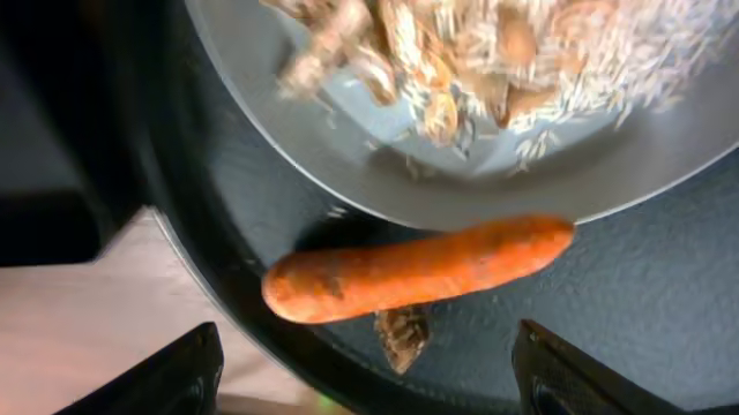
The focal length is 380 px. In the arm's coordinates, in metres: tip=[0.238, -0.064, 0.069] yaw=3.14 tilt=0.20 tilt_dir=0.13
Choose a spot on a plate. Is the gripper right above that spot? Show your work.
Plate: pixel (407, 180)
Going straight down, the gripper lands at: (402, 209)
Gap right in the image ≈ 0.001 m
Gap up in the image ≈ 0.011 m
Image right, in the arm's axes = (cos(yaw), sin(yaw)) = (cos(3.14), sin(3.14)) = (-1.000, 0.002)
Image up, in the arm's axes = (-sin(yaw), cos(yaw)) = (-0.002, -1.000)
Move = gap right × image right + gap up × image up = 0.001 × (-1.000, 0.002) + 0.011 × (-0.002, -1.000) = (-0.001, -0.011) m
Goal = tip + move = (0.238, -0.064) + (-0.001, -0.011) = (0.237, -0.075) m
Distance to move = √((-0.001)² + (-0.011)²) = 0.011 m
Lined up (within 0.02 m)? 0.011 < 0.02, so yes
